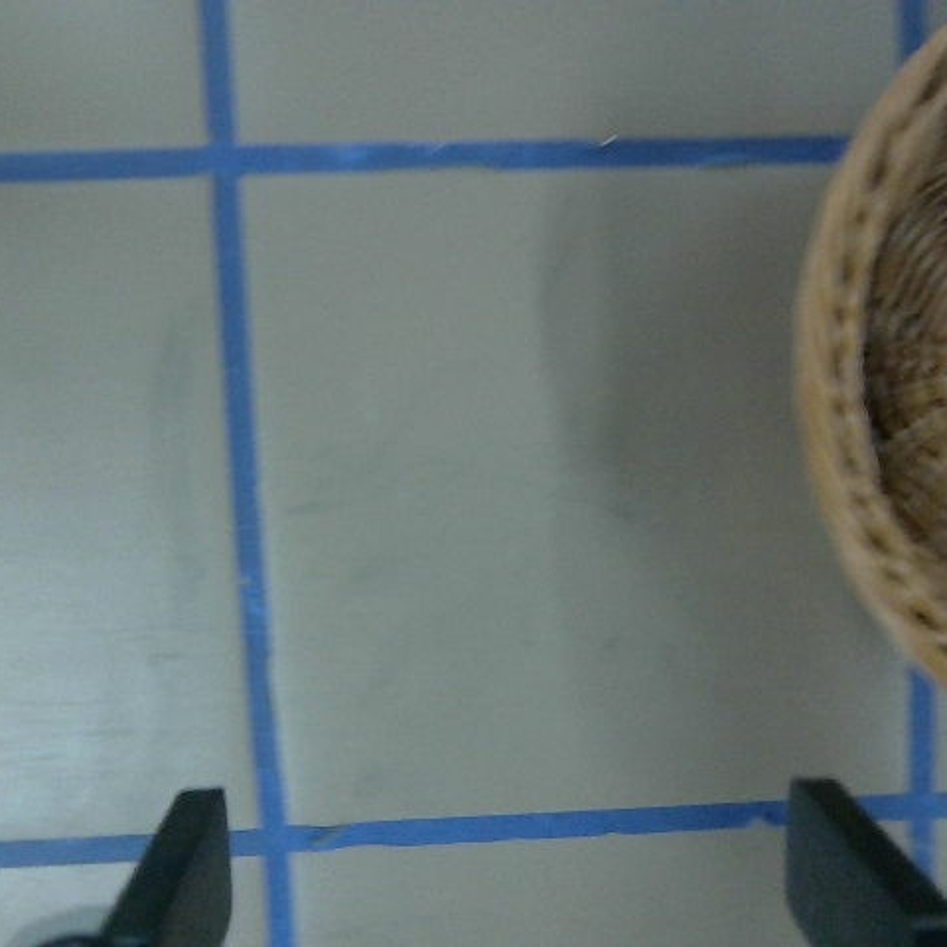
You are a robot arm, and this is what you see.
Which side of the fingers is the wicker basket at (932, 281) on, and how far over?
(1) 159 millimeters right
(2) 159 millimeters left
Answer: 1
The wicker basket — how far ahead of the fingertips along the approach axis?
(1) 163 millimeters
(2) 619 millimeters
(3) 84 millimeters
(4) 318 millimeters
Answer: 1
Does the hand have to go higher or lower in its camera image to point at the wicker basket?
(1) up
(2) down
Answer: 1
